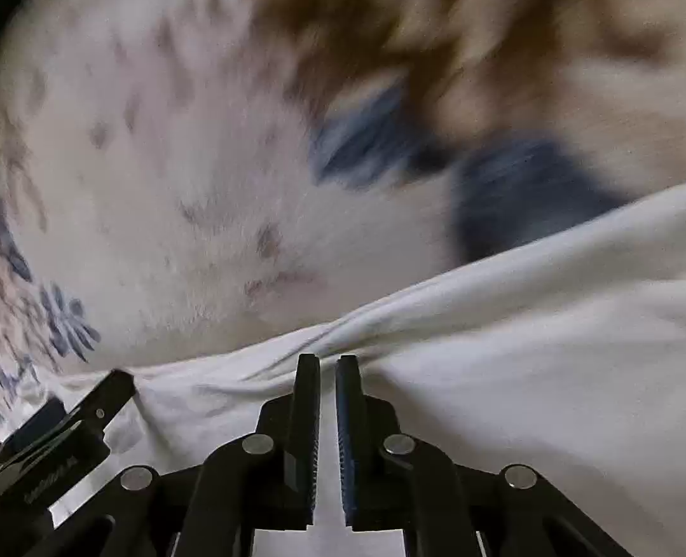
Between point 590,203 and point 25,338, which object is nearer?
point 590,203

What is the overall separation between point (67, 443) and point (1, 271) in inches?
7.68

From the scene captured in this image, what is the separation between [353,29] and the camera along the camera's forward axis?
104 mm

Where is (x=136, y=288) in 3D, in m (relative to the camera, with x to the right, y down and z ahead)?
(-0.093, 0.005, 0.158)

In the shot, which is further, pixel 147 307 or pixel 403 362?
pixel 147 307

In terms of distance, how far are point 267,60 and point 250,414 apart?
13.2 centimetres

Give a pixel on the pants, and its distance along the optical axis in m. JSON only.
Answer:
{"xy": [583, 343], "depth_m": 0.097}

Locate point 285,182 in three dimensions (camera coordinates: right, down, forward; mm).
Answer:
(-19, -31, 123)

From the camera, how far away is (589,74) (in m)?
0.08

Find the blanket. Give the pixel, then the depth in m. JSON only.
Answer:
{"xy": [201, 151], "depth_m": 0.131}

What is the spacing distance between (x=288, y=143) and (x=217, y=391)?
10.1 centimetres

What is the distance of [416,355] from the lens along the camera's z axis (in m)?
0.12

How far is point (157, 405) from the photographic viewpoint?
6.62 inches

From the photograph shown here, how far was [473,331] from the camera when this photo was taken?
109 mm

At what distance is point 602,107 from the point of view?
0.09 metres

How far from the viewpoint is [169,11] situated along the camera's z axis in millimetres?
125

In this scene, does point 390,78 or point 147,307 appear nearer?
point 390,78

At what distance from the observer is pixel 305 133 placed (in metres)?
0.12

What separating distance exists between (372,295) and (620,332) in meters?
0.08
